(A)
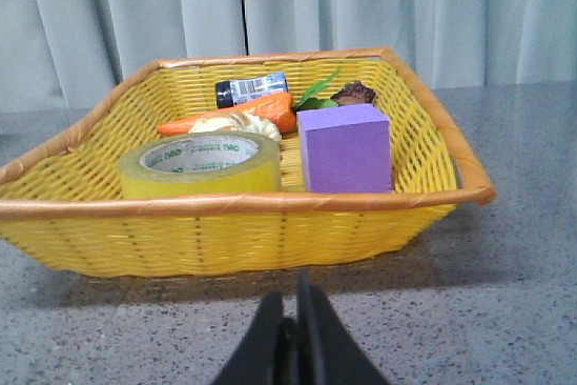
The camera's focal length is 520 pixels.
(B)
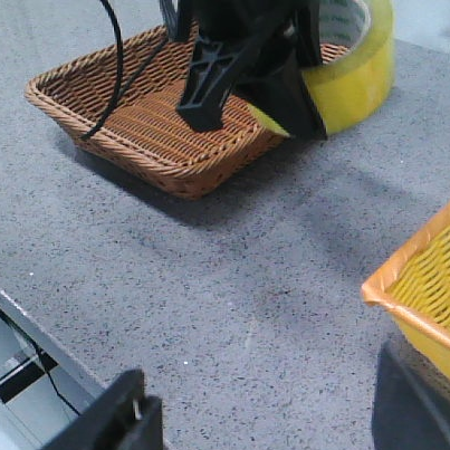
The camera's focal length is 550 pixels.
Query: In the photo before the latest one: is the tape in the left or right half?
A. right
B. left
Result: B.
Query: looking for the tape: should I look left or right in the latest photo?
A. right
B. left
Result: A.
